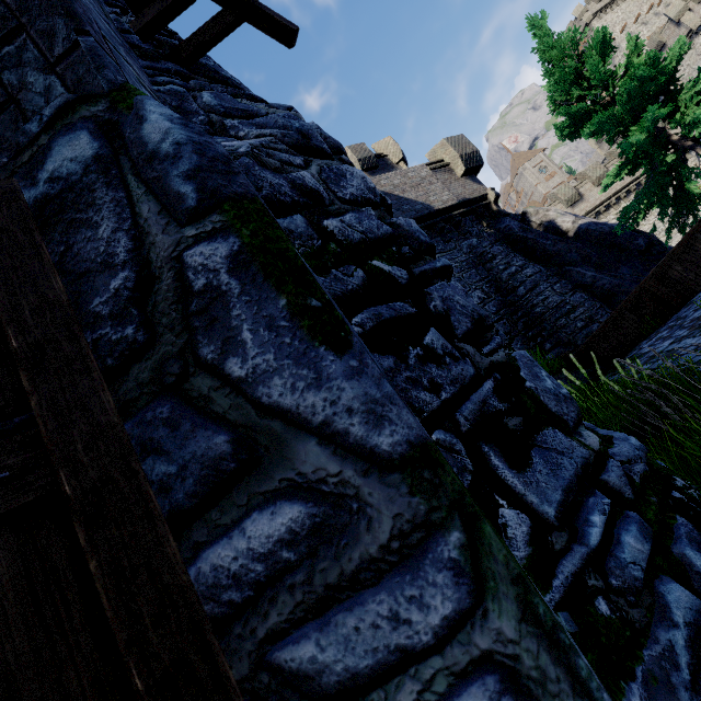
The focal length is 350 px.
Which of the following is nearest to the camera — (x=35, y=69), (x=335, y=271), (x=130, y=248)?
(x=130, y=248)

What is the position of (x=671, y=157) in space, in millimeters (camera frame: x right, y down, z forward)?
(10669, -6416, 11633)

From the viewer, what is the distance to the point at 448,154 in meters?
15.7

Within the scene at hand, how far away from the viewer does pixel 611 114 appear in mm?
11734

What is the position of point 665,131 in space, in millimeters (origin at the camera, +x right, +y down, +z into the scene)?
(10304, -7150, 11469)

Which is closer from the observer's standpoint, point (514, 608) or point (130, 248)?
point (514, 608)

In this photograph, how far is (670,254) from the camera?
1001 cm

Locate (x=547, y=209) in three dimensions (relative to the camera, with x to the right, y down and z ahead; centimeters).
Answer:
(904, -647, 1611)

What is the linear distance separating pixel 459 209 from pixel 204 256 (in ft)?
52.0

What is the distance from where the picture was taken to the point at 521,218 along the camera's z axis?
55.8ft

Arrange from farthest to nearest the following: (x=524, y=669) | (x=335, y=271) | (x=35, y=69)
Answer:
(x=335, y=271) → (x=35, y=69) → (x=524, y=669)

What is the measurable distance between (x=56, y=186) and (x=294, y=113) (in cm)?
241

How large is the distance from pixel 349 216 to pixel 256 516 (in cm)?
193

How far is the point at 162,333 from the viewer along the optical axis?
2.95 ft

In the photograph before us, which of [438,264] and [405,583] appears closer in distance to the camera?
[405,583]

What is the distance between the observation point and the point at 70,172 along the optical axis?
1074 millimetres

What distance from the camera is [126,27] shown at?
3107 mm

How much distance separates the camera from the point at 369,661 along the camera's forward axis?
67cm

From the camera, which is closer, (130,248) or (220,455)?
(220,455)

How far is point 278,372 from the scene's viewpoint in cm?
81

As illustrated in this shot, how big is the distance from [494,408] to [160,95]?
117 inches

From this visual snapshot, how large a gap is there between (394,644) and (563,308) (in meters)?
13.9

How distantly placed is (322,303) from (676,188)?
55.4ft
